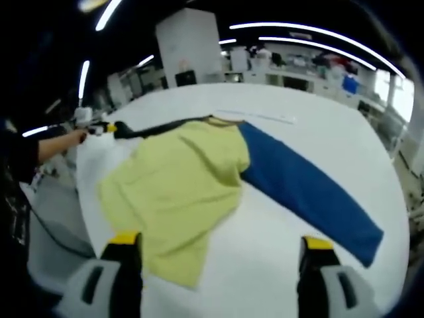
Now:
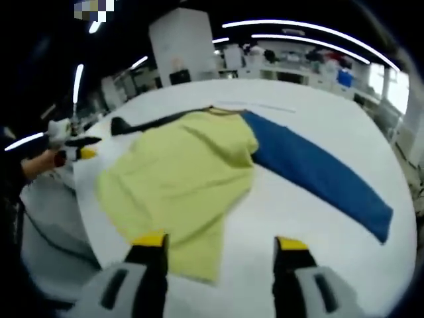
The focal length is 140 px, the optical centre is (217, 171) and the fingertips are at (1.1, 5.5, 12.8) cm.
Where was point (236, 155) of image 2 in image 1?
[226, 172]
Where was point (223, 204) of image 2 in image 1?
[209, 221]
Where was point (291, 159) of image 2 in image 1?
[282, 179]
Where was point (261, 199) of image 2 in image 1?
[245, 218]
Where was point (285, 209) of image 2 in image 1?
[267, 230]
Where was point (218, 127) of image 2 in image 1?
[214, 140]
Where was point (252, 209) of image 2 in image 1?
[235, 227]
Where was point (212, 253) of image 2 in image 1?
[196, 264]
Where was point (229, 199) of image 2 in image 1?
[215, 217]
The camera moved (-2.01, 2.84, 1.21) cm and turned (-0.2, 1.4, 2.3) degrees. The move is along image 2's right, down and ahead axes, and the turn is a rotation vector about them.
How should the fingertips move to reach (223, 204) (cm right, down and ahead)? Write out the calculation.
In image 1: (209, 221)
Lens distortion: too large to triangulate
Depth ≈ 17.5 cm
Right of the camera = (x - centre x) * depth / focal length = (223 - 217) * 17.5 / 140 = 0.8 cm
Down from the camera = (y - centre y) * depth / focal length = (204 - 171) * 17.5 / 140 = 4.1 cm
From the fingertips = (right, down, depth) - fingertips = (0.8, 4.1, 17.5) - (1.1, 5.5, 12.8) = (-0.3, -1.4, 4.7) cm
Between the fingers? no
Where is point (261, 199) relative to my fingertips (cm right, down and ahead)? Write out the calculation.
In image 1: (245, 218)
Lens distortion: small
Without the rotation = (245, 218) rotated by (0.2, -1.4, -2.3) degrees = (243, 216)
Disparity in x = 243 - 261 = -18 px
Pixels from centre = 243 - 217 = 26 px
Depth = (focal length * move right - pixels from centre * move ahead) / disparity = (140 * (-2.01) - 26 * 1.21) / (-18) = (-281.4 - 31.46) / (-18) = -312.86 / (-18) = 17.4 cm
Right of the camera ≈ 5.7 cm
Down from the camera ≈ 3.6 cm
From the fingertips = (right, down, depth) - fingertips = (5.7, 3.6, 17.4) - (1.1, 5.5, 12.8) = (4.6, -1.9, 4.6) cm
Between the fingers? no
